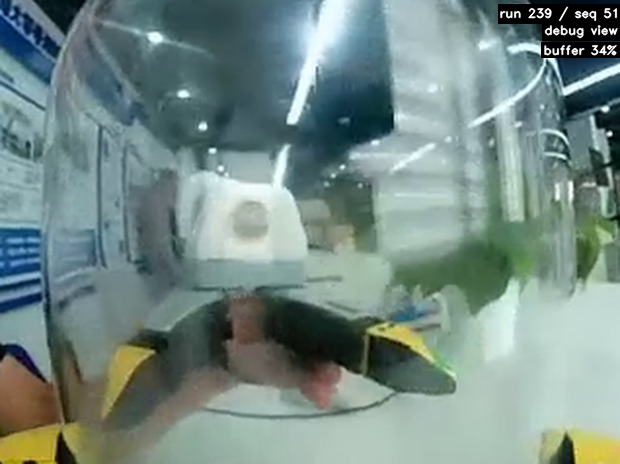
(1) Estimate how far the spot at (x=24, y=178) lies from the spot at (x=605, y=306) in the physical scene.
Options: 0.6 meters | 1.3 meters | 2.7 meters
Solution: 2.7 meters
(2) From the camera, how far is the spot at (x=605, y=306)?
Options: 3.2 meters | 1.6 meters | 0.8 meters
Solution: 0.8 meters
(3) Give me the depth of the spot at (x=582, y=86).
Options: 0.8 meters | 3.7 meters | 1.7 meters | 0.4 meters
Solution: 3.7 meters
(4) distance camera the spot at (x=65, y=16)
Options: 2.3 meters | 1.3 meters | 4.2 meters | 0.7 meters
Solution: 2.3 meters
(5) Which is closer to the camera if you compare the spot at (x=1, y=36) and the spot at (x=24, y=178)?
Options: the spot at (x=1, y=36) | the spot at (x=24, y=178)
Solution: the spot at (x=1, y=36)
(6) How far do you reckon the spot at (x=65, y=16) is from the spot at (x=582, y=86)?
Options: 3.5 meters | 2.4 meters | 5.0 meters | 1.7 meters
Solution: 5.0 meters
